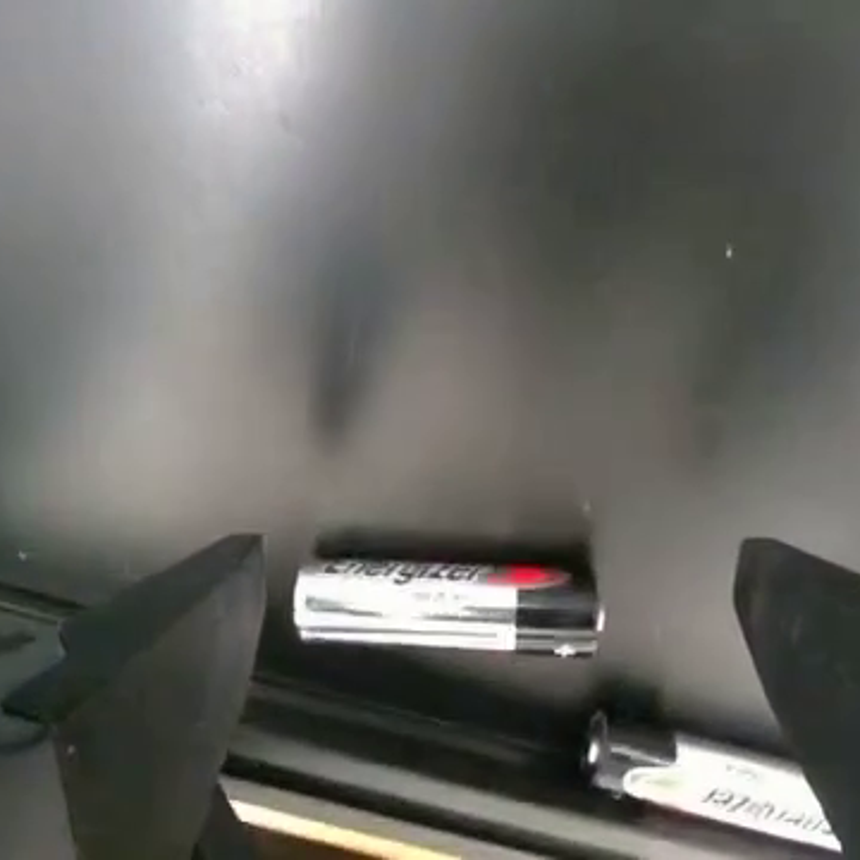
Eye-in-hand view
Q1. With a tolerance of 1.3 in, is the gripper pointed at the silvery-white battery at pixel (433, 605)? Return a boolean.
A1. true

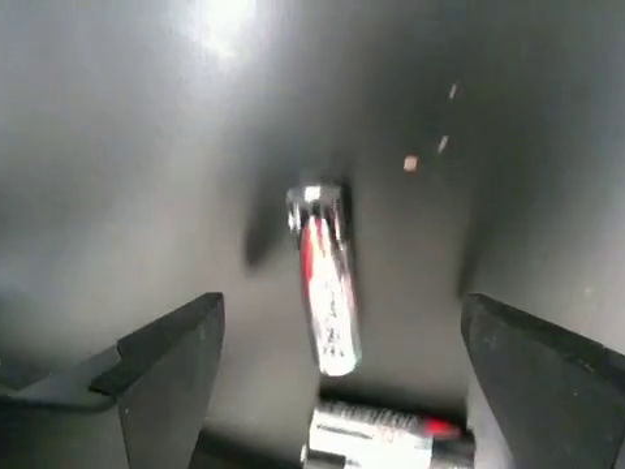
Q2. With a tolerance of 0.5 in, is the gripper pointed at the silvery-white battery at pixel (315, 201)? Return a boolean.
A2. false

